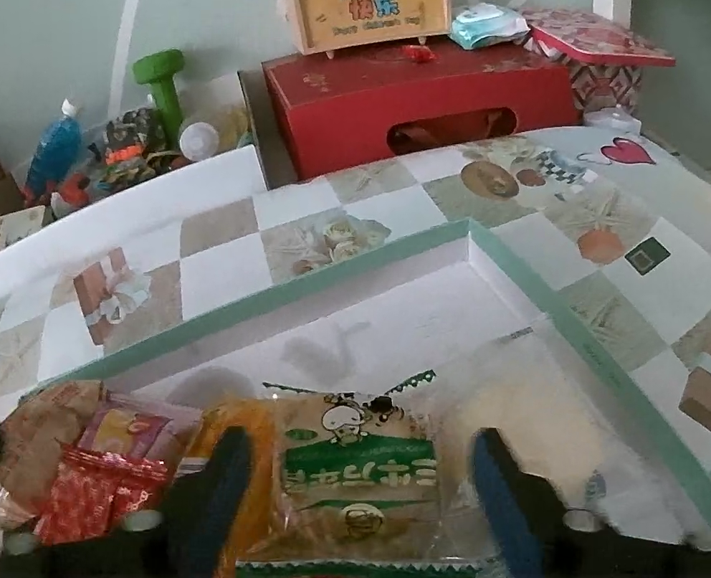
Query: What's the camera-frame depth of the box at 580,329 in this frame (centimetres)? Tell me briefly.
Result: The box at 580,329 sits about 18.3 centimeters away.
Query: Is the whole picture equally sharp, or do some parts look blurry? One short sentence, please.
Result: No, the dark gripper parts along the bottom edge look blurry, while most of the rest is reasonably clear.
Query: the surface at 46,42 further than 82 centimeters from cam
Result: No.
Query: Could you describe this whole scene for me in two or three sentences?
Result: A shallow open box with a green rim sits on a checkered, picture-printed tablecloth and holds several packaged items, including red packets and a clear bag with green printing. Behind the table are a large red box with a cutout handle, a wooden item on top of it, and a cluster of odds and ends that includes a blue bottle. Dark gripper parts show along the bottom of the view.
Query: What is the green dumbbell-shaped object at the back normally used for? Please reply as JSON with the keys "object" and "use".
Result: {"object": "green dumbbell-shaped object", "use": "If it is a dumbbell, lifting it for exercise"}
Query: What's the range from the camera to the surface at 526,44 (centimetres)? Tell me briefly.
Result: It's about 49.4 centimeters away.
